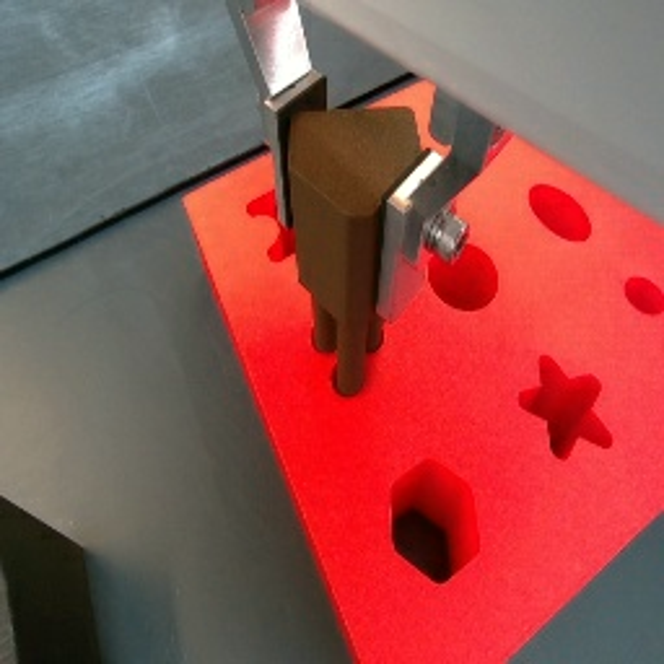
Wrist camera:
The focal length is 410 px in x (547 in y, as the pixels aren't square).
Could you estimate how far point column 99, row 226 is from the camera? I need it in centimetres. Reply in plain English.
Its depth is about 29.4 cm.

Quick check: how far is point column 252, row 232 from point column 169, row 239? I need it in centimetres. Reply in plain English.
They're about 9.8 cm apart.

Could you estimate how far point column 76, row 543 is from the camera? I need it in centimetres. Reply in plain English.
The camera is 19.6 cm from point column 76, row 543.

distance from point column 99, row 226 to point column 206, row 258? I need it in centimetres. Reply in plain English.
13.0 cm

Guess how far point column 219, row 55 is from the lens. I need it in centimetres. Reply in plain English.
31.2 cm or so.

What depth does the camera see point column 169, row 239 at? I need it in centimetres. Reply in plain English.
Roughly 29.0 cm.

